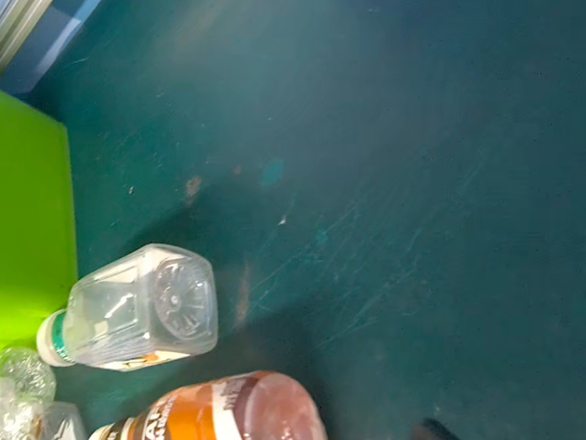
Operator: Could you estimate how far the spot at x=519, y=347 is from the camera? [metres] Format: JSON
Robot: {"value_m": 0.213}
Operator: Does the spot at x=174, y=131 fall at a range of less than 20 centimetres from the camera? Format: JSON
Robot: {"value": false}
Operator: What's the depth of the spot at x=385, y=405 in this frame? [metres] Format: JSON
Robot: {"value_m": 0.231}
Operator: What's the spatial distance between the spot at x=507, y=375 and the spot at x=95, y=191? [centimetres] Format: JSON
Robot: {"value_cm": 32.4}
